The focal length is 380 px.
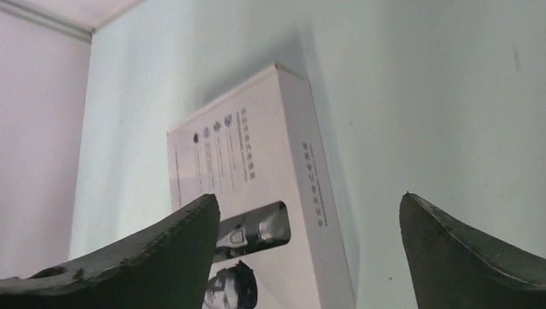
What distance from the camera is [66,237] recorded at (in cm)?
89.0

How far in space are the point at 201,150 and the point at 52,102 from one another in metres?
0.594

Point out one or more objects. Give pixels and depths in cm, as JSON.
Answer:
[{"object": "box", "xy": [261, 208], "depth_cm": 40.6}]

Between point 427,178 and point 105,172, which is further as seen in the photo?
point 105,172

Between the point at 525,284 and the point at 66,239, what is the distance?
0.985m

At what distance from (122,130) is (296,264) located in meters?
0.535

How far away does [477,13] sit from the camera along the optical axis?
0.344 meters

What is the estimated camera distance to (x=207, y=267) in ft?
0.444

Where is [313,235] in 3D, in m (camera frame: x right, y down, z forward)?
(0.041, 0.080, 0.369)

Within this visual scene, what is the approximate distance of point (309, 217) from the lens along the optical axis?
374 mm

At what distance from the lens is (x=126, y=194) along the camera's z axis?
2.367ft

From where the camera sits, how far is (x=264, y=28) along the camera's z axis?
543 mm

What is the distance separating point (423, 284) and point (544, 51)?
292mm

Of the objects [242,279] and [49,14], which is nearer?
[242,279]

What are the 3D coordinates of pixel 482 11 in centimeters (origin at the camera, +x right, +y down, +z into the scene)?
(20.0, -13.7, 34.0)

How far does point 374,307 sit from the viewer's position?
0.364 meters

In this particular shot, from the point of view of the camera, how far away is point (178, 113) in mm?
651

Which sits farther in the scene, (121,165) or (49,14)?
(49,14)
